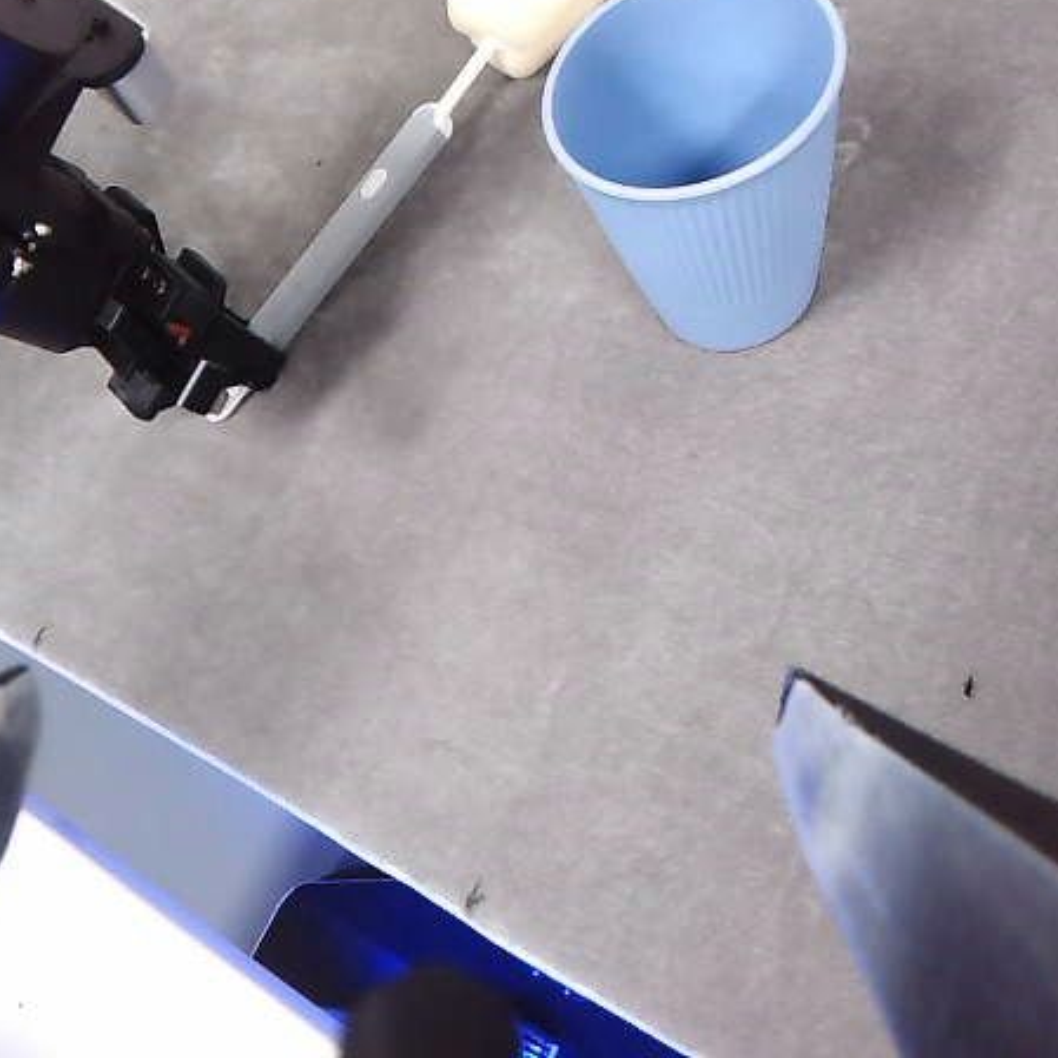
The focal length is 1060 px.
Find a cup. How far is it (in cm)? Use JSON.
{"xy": [691, 102], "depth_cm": 35.0}
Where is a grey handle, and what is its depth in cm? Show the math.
Pixel: (425, 133)
Edges: (265, 337), (440, 115)
Size in pixels = √((440 − 265)² + (337 − 115)²) = 283 px
True size ≈ 11.6 cm
Distance = focal length × true size ÷ size in pixels = 1060 × 11.6 ÷ 283 = 43.4 cm
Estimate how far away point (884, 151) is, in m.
0.38
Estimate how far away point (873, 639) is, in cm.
32.5
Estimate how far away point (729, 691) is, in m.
0.34
